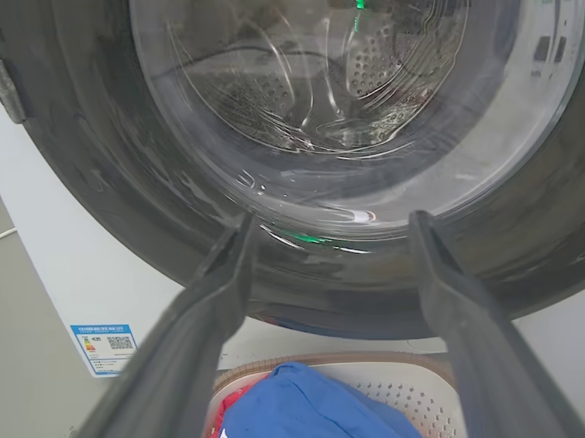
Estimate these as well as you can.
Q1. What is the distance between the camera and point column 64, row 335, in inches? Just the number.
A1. 26.3

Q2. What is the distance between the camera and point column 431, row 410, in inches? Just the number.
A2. 17.7

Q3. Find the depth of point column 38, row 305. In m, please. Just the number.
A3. 0.723

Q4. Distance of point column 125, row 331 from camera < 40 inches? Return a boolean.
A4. true

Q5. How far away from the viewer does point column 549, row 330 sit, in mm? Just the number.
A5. 653

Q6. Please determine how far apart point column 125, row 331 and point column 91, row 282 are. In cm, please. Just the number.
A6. 9.0

